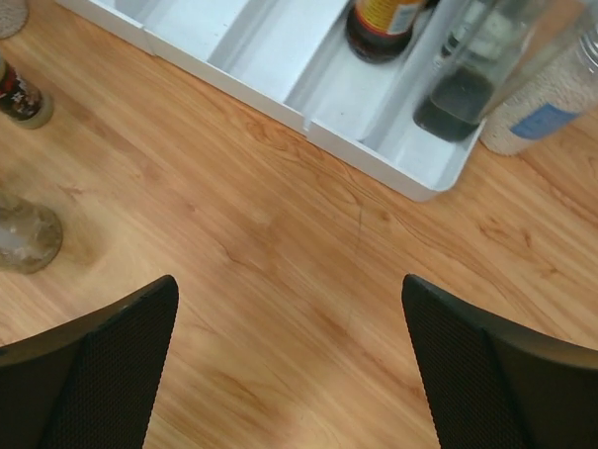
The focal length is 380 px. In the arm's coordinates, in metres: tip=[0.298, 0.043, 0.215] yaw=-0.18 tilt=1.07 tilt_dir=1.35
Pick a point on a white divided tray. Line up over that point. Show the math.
White divided tray: at (279, 54)
Going straight down, the gripper lands at: (276, 303)
Error right in the picture ~ -0.001 m
Error up in the picture ~ 0.245 m
Picture right, in the arm's axes = (cos(yaw), sin(yaw)) = (cos(-0.18), sin(-0.18)) = (0.984, -0.179)
Picture up, in the arm's axes = (-sin(yaw), cos(yaw)) = (0.179, 0.984)
Move = error right * picture right + error up * picture up = -0.001 * (0.984, -0.179) + 0.245 * (0.179, 0.984) = (0.043, 0.241) m
New position = tip + move = (0.298, 0.043) + (0.043, 0.241) = (0.341, 0.284) m
Length of the move = sqrt(0.043**2 + 0.241**2) = 0.245 m
Lined up to begin with (within 0.02 m)? 0.245 >= 0.02, so no
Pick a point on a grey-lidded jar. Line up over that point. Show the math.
Grey-lidded jar: at (22, 231)
Going straight down, the gripper lands at: (276, 303)
Error right in the picture ~ -0.197 m
Error up in the picture ~ 0.051 m
Picture right, in the arm's axes = (cos(yaw), sin(yaw)) = (cos(-0.18), sin(-0.18)) = (0.984, -0.179)
Picture up, in the arm's axes = (-sin(yaw), cos(yaw)) = (0.179, 0.984)
Move = error right * picture right + error up * picture up = -0.197 * (0.984, -0.179) + 0.051 * (0.179, 0.984) = (-0.185, 0.085) m
New position = tip + move = (0.298, 0.043) + (-0.185, 0.085) = (0.113, 0.128) m
Length of the move = sqrt((-0.185)**2 + 0.085**2) = 0.204 m
Lined up to begin with (within 0.02 m)? 0.204 >= 0.02, so no
